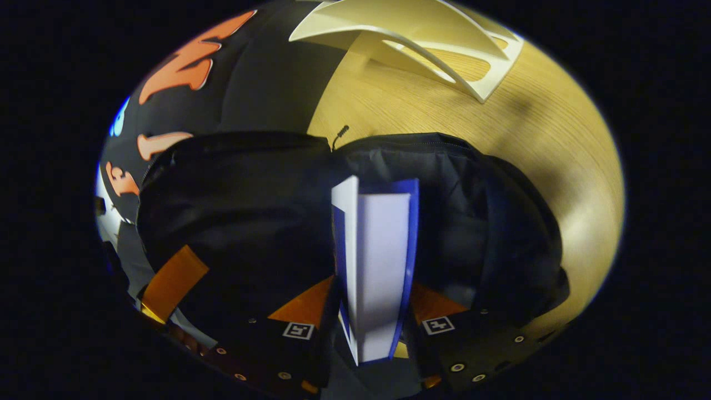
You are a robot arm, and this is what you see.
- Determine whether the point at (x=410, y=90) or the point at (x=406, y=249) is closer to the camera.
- The point at (x=406, y=249)
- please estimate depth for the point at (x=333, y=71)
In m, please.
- Roughly 0.407 meters
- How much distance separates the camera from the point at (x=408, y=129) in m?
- Roughly 0.212 meters
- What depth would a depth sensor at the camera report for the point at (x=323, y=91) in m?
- Roughly 0.474 meters
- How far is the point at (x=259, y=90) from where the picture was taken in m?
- Roughly 0.371 meters
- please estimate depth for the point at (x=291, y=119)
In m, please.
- Roughly 0.530 meters
